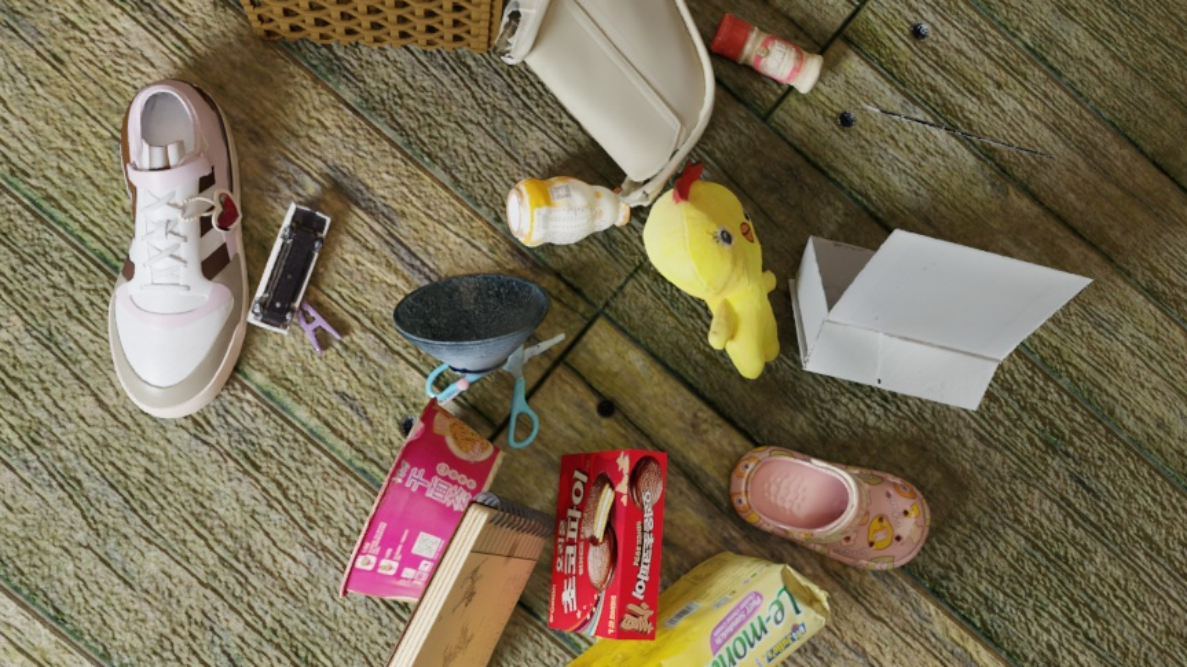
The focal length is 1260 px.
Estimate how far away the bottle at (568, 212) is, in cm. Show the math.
Opposite edges: (506, 213), (630, 207)
True size: about 11.5 cm
Size in pixels = sqrt((630 - 506)^2 + (213 - 207)^2) = 124 px
Depth = focal length * true size / size in pixels = 1260 * 11.5 / 124 = 116.9 cm
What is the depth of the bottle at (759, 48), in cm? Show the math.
Opposite edges: (716, 30), (818, 78)
True size: about 11.0 cm
Size in pixels = sqrt((818 - 716)^2 + (78 - 30)^2) = 113 px
Depth = focal length * true size / size in pixels = 1260 * 11.0 / 113 = 122.7 cm
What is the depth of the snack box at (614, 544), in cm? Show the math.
Opposite edges: (614, 450), (601, 638)
True size: about 16.3 cm
Size in pixels = sqrt((614 - 601)^2 + (638 - 450)^2) = 188 px
Depth = focal length * true size / size in pixels = 1260 * 16.3 / 188 = 109.2 cm
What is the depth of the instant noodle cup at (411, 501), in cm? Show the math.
Opposite edges: (440, 404), (344, 595)
True size: about 17.7 cm
Size in pixels = sqrt((440 - 344)^2 + (595 - 404)^2) = 214 px
Depth = focal length * true size / size in pixels = 1260 * 17.7 / 214 = 104.2 cm
